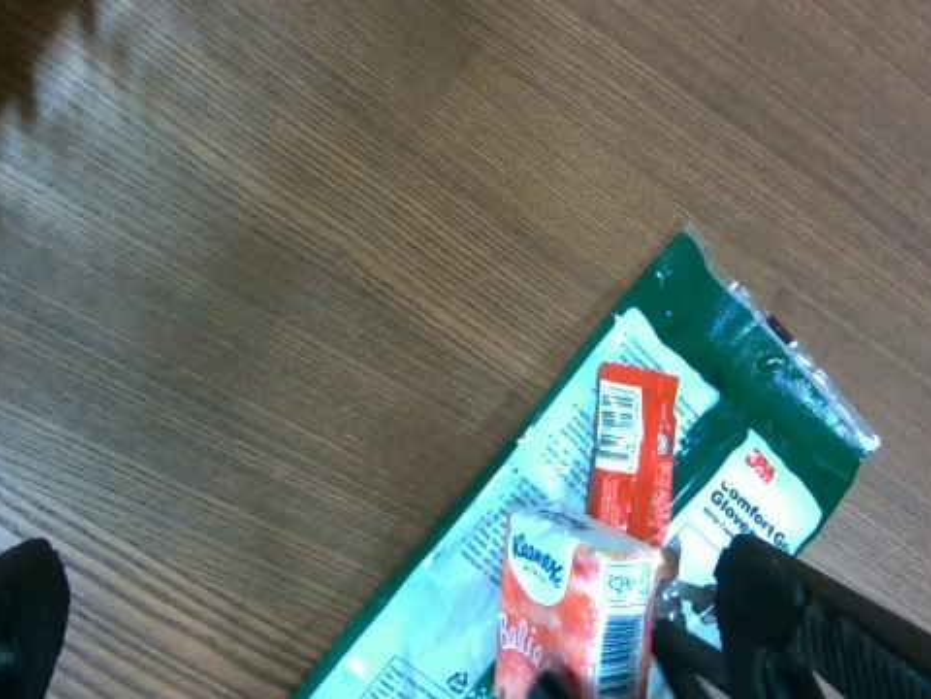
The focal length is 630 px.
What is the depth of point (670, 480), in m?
0.232
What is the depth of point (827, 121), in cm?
27.2
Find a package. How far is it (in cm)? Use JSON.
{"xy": [580, 569], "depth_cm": 18.8}
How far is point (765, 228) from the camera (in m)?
0.267
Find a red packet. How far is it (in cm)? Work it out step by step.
Position in the image: (633, 463)
Endpoints: (596, 451), (672, 458)
Size in the image = √((672 - 596)² + (458 - 451)²) = 76 px
Real size ≈ 2.8 cm
Distance = focal length × real size / size in the image = 630 × 2.8 / 76 = 23.2 cm
